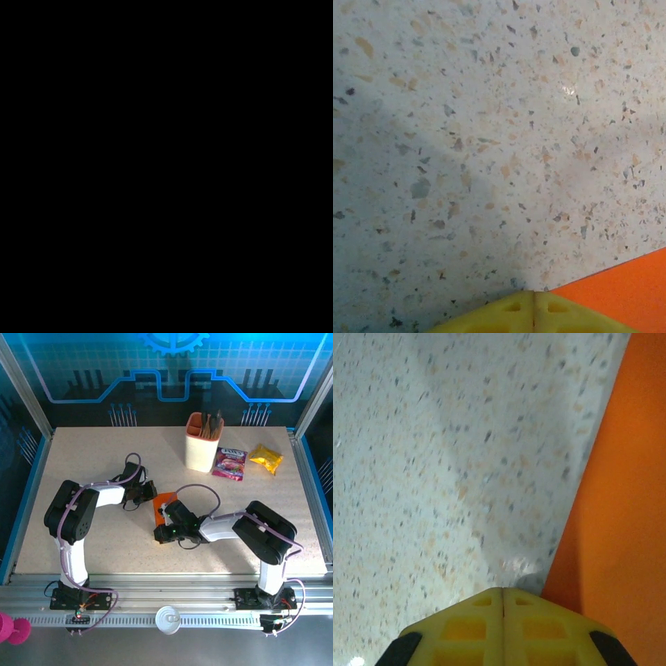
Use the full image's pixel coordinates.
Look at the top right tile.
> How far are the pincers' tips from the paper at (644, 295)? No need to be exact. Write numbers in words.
Six centimetres
